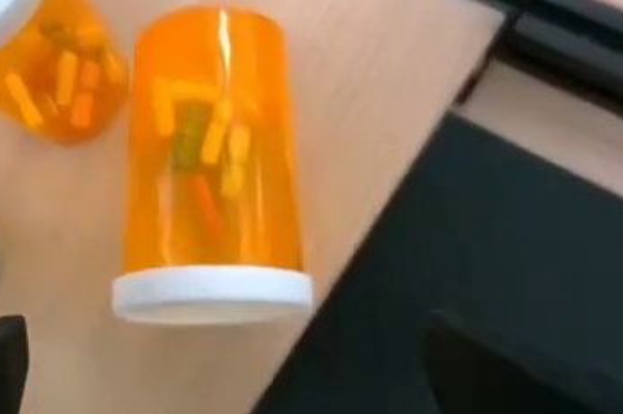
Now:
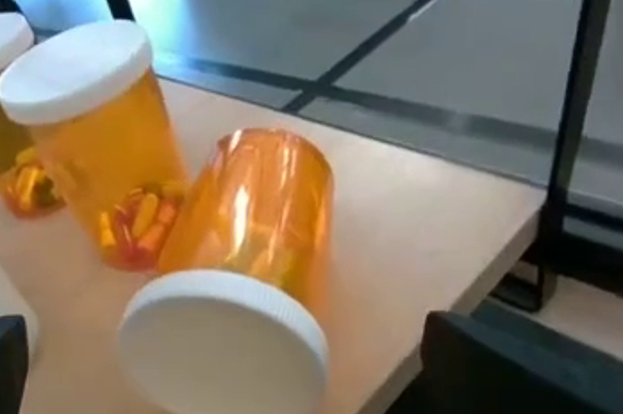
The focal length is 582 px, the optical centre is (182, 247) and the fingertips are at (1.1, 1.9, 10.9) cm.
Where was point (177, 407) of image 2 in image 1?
[169, 321]
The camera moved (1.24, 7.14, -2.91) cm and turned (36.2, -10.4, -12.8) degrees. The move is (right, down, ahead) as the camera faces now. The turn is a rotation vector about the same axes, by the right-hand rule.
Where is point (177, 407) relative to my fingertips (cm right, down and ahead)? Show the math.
Same point in image 1: (169, 321)
Lens distortion: small
Without the rotation = (169, 321) rotated by (-36.2, 10.4, 12.8) degrees = (218, 806)
Disparity in y = 806 - 407 = 399 px
Pixels from centre = 806 - 247 = 559 px
Depth = (focal length * move down - pixels from centre * move ahead) / disparity = (582 * 7.14 - 559 * (-2.91)) / 399 = (4155.48 - (-1626.69)) / 399 = 5782.17 / 399 = 14.5 cm
Right of the camera = (x - centre x) * depth / focal length = (177 - 182) * 14.5 / 582 = -0.1 cm
Down from the camera = (y - centre y) * depth / focal length = (407 - 247) * 14.5 / 582 = 4.0 cm
Offset = (right, down, depth) - fingertips = (-0.1, 4.0, 14.5) - (1.1, 1.9, 10.9) = (-1.2, 2.1, 3.6) cm
Between the fingers? no
